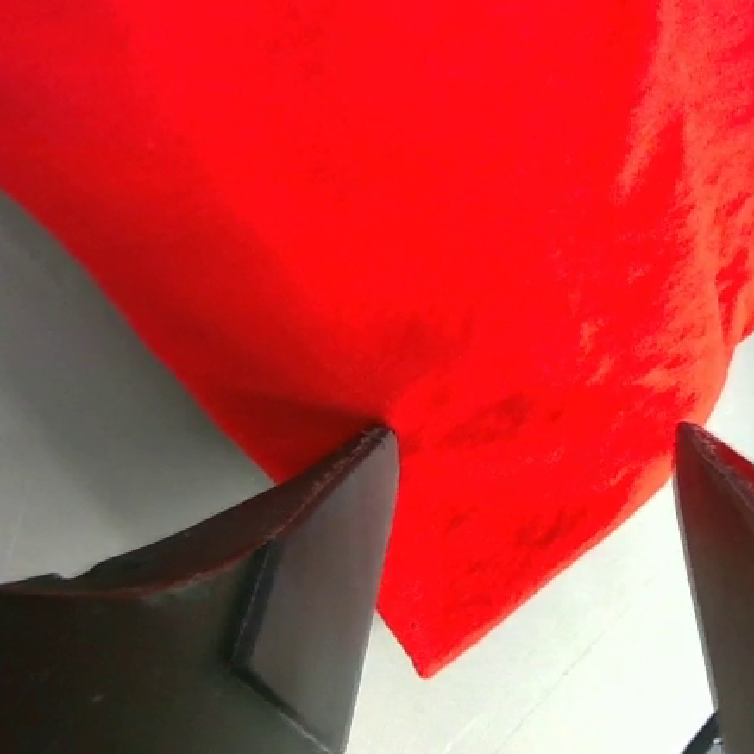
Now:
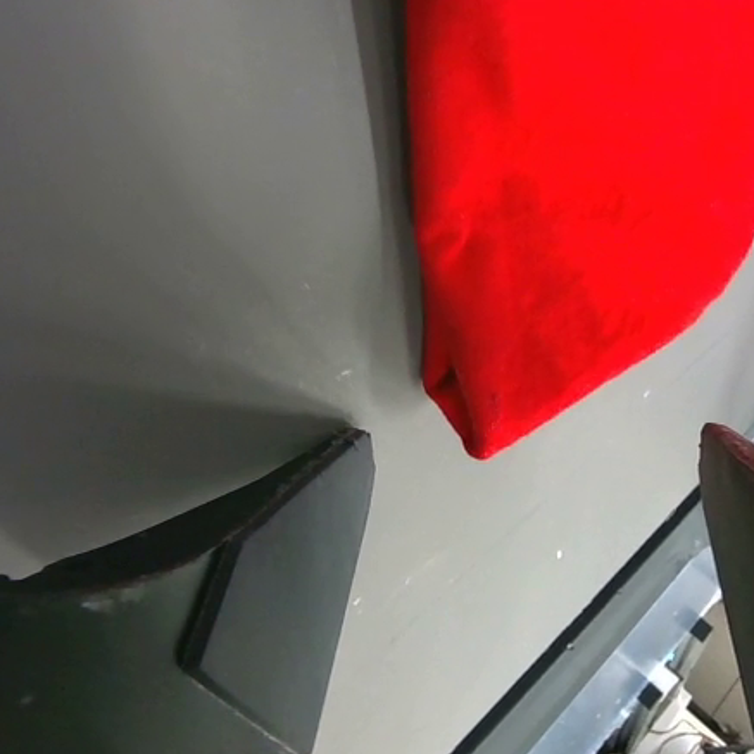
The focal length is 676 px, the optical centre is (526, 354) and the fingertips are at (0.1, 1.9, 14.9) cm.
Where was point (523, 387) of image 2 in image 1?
[451, 604]
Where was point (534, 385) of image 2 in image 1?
[461, 600]
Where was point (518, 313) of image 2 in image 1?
[423, 550]
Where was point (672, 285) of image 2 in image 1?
[611, 464]
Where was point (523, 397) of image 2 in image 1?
[453, 612]
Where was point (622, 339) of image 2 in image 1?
[561, 534]
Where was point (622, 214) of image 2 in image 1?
[522, 426]
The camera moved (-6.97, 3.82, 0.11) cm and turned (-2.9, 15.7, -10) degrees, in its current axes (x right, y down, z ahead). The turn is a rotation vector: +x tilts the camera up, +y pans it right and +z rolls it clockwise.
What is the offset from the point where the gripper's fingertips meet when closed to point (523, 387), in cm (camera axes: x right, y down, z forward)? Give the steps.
Match in image 1: (451, 604)
Lens distortion: small
Corrected for the turn = (451, 604) rotated by (2.9, -15.7, 10) degrees = (213, 550)
Disparity in x = 213 − 523 = -310 px
Pixels from centre = 213 − 526 = -313 px
Depth = (focal length × move right − pixels from centre × move ahead) / disparity = (676 × (-6.97) − (-313) × 0.11) / (-310) = (-4711.72 − (-34.43)) / (-310) = -4677.29 / (-310) = 15.1 cm
Right of the camera = (x − centre x) × depth / focal length = (523 − 526) × 15.1 / 676 = -0.1 cm
Down from the camera = (y − centre y) × depth / focal length = (387 − 354) × 15.1 / 676 = 0.7 cm
From the fingertips = (right, down, depth) − fingertips = (-0.1, 0.7, 15.1) − (0.1, 1.9, 14.9) = (-0.2, -1.2, 0.2) cm
Between the fingers? maybe
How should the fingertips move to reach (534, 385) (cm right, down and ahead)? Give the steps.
Match in image 1: (461, 600)
Lens distortion: small
Corrected for the turn = (461, 600) rotated by (2.9, -15.7, 10) degrees = (225, 546)
Disparity in x = 225 − 534 = -309 px
Pixels from centre = 225 − 526 = -301 px
Depth = (focal length × move right − pixels from centre × move ahead) / disparity = (676 × (-6.97) − (-301) × 0.11) / (-309) = (-4711.72 − (-33.11)) / (-309) = -4678.61 / (-309) = 15.1 cm
Right of the camera = (x − centre x) × depth / focal length = (534 − 526) × 15.1 / 676 = 0.2 cm
Down from the camera = (y − centre y) × depth / focal length = (385 − 354) × 15.1 / 676 = 0.7 cm
From the fingertips = (right, down, depth) − fingertips = (0.2, 0.7, 15.1) − (0.1, 1.9, 14.9) = (0.1, -1.2, 0.2) cm
Between the fingers? maybe
